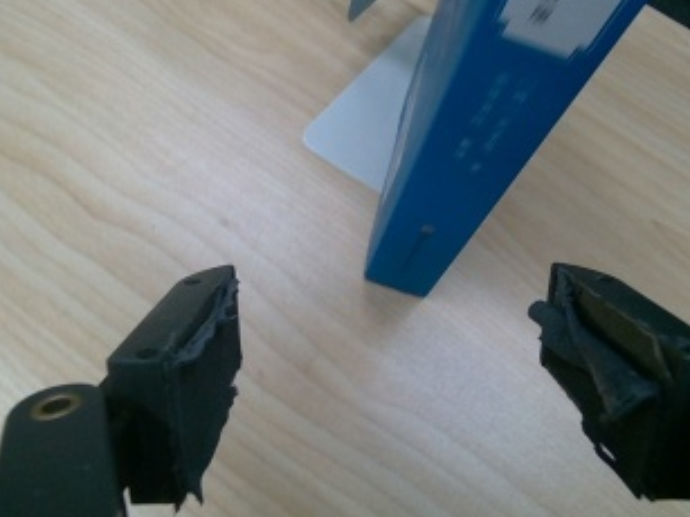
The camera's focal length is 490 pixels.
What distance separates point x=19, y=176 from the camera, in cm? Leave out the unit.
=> 20.2
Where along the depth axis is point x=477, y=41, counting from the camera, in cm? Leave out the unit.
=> 10.4
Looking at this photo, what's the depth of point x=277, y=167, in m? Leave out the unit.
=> 0.226
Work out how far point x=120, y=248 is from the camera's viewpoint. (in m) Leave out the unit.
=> 0.195
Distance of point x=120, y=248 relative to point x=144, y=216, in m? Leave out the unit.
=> 0.017
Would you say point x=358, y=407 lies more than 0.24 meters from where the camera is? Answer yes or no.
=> No
